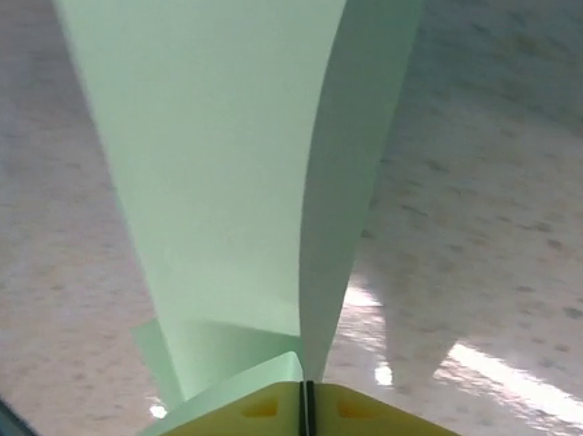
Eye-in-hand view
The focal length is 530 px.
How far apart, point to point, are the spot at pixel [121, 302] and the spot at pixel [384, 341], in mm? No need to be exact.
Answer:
148 millimeters
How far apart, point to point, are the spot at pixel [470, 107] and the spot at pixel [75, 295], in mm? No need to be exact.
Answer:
236 millimeters
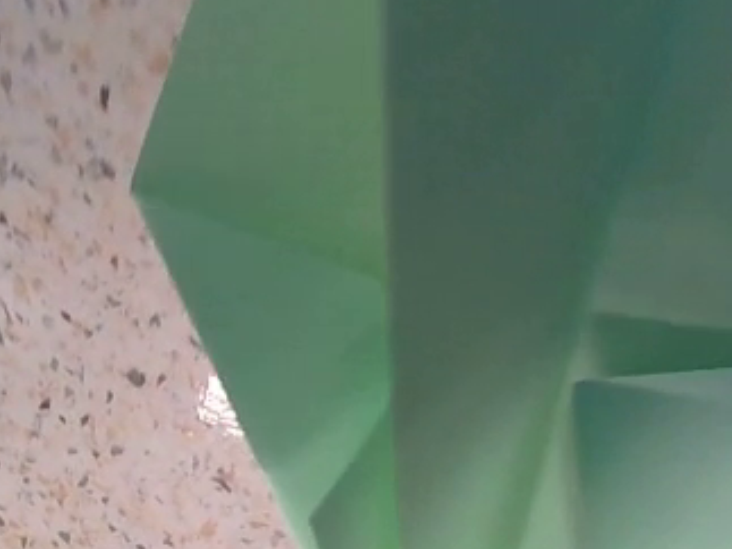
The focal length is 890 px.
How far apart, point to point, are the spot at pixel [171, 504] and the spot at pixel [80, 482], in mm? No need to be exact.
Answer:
21 millimeters
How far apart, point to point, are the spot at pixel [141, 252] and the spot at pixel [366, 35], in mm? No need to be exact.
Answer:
57 millimeters
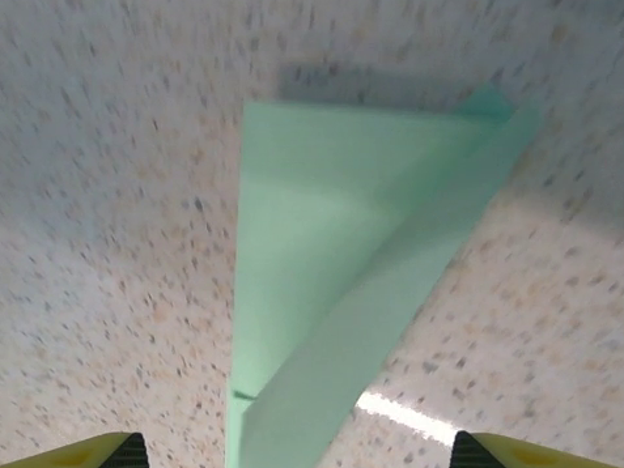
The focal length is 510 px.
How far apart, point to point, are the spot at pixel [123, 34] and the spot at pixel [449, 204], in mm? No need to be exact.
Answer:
132 millimeters
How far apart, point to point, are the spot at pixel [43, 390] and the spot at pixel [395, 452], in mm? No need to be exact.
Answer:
169 millimeters
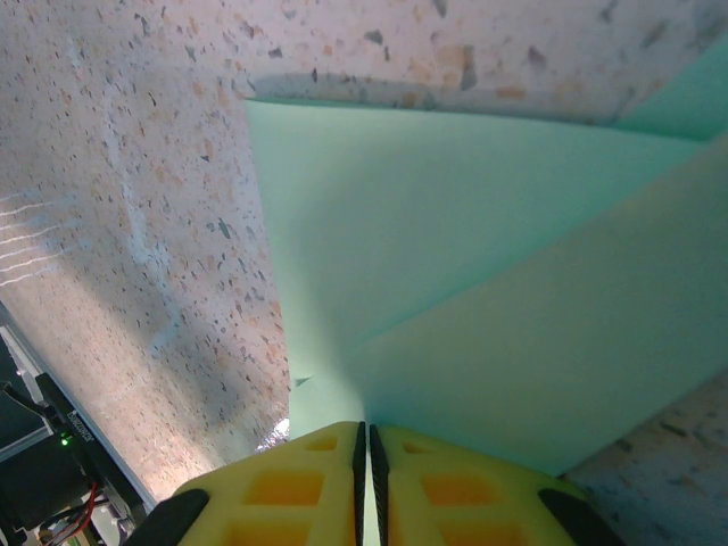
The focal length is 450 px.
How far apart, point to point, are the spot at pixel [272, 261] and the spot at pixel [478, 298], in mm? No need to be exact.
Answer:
47 millimeters
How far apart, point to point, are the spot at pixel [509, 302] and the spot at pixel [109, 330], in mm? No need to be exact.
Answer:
207 millimeters
